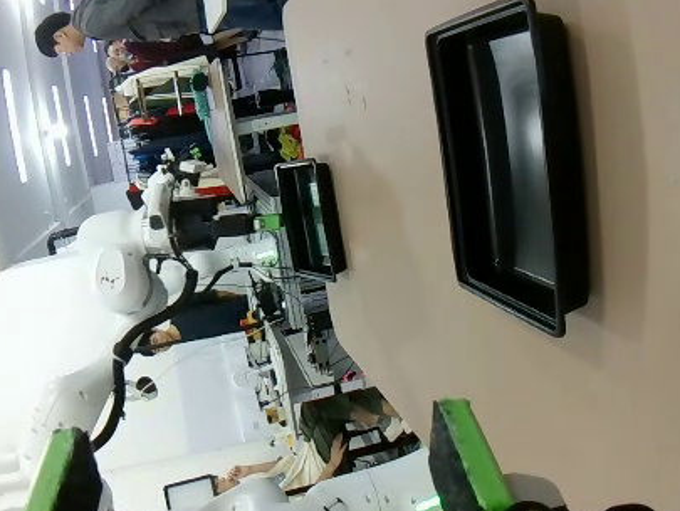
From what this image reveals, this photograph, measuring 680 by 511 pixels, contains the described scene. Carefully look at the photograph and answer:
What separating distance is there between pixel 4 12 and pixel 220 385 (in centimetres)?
420.7

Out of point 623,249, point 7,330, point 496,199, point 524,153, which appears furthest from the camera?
point 7,330

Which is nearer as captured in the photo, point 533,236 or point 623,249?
point 623,249

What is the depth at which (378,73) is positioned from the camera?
609 millimetres

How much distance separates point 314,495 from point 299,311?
170.6 centimetres

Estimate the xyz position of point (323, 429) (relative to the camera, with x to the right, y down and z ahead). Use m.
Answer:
(-0.076, 0.863, 2.939)

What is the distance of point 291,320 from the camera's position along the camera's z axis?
272.8 cm

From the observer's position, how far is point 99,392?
88.4 centimetres

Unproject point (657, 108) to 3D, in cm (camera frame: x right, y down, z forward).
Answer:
(15.2, -7.0, 25.8)

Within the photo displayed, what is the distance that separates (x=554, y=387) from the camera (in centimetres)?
40.0

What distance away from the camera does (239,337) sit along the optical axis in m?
2.885

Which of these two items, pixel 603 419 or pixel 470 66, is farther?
pixel 470 66

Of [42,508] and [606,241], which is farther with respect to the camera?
[606,241]

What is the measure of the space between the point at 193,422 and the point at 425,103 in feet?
7.876

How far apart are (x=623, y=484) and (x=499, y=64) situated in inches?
11.10

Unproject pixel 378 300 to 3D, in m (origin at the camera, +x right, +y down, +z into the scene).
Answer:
(0.050, 0.057, 0.779)

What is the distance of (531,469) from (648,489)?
149mm

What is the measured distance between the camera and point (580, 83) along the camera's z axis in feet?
1.021

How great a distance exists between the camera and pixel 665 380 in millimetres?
286

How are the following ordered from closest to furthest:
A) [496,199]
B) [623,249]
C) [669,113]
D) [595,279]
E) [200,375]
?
[669,113], [623,249], [595,279], [496,199], [200,375]

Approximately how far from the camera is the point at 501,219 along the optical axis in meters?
0.422

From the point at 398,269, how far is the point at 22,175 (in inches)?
197.33

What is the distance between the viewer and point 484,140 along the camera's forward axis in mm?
420
